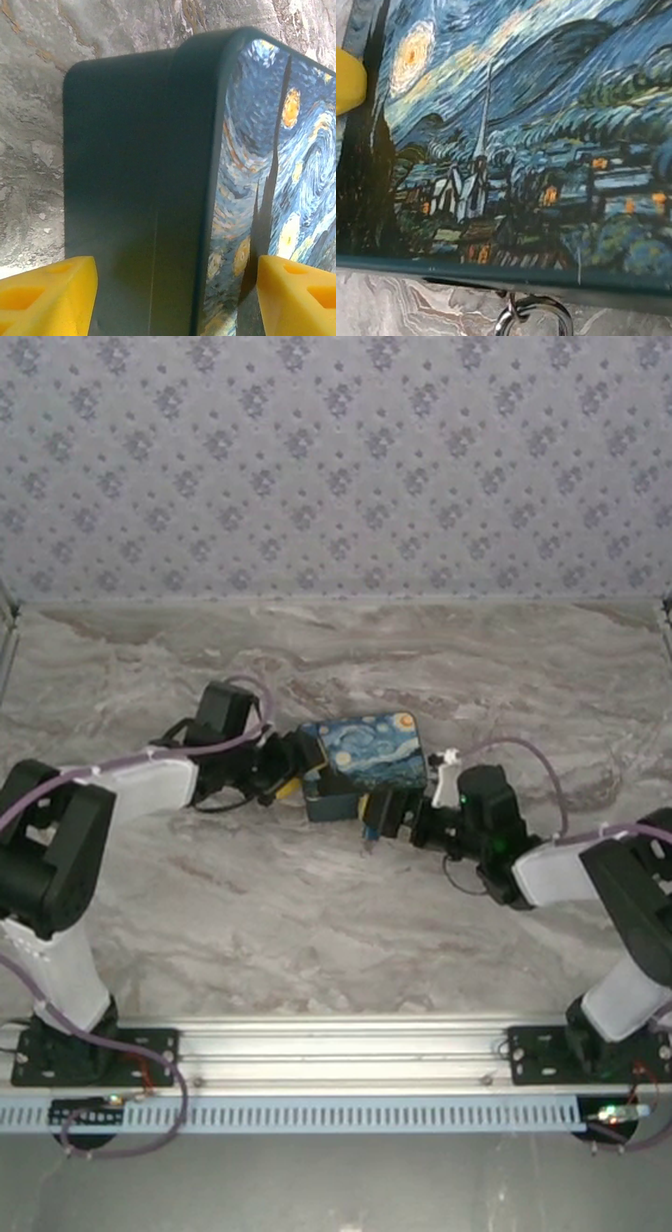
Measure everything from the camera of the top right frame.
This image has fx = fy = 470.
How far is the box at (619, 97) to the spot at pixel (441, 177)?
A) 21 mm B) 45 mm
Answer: B) 45 mm
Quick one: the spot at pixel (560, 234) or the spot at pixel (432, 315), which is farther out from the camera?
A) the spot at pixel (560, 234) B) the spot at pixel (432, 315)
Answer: B) the spot at pixel (432, 315)
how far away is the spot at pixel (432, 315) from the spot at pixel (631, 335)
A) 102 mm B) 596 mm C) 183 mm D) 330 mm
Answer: A) 102 mm
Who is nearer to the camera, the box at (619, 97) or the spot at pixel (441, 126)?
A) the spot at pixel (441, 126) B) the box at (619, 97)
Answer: B) the box at (619, 97)
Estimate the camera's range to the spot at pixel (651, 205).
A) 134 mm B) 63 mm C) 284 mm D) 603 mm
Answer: B) 63 mm
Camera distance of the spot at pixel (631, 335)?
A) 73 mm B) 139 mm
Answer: B) 139 mm
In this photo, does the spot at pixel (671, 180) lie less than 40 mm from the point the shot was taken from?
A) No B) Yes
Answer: A) No
